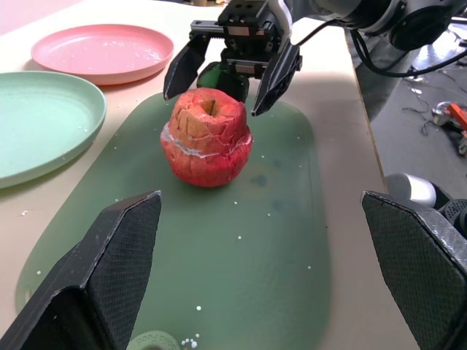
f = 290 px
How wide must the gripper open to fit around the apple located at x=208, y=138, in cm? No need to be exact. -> 7 cm.
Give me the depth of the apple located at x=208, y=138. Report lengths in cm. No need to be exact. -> 20 cm.
